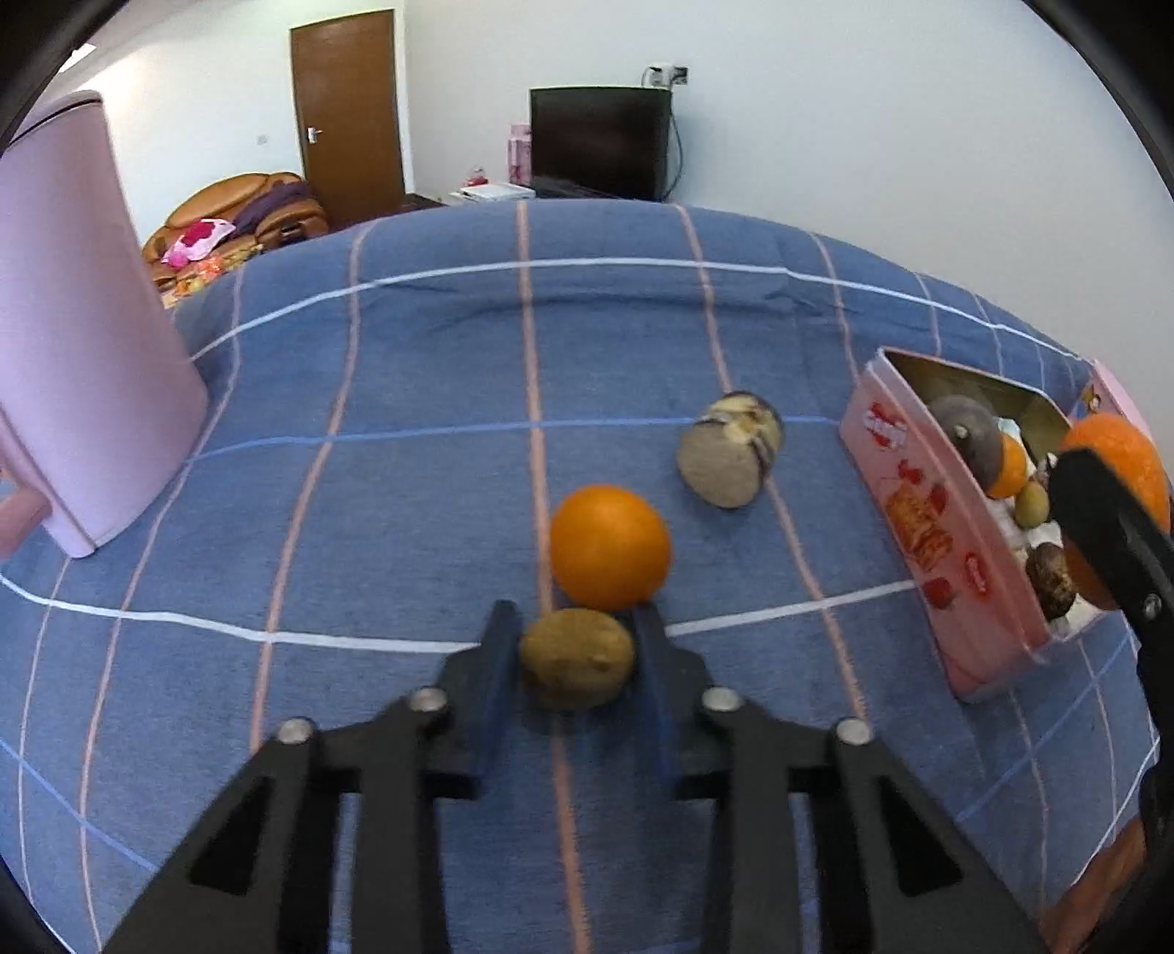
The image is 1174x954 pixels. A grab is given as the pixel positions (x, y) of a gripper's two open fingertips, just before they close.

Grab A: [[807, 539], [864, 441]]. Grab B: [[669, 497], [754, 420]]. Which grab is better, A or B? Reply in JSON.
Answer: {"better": "B", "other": "misses"}

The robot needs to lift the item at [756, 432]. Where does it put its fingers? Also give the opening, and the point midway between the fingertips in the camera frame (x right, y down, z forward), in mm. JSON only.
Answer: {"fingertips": [[668, 425], [790, 500]], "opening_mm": 56, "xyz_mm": [58, -16, 163]}

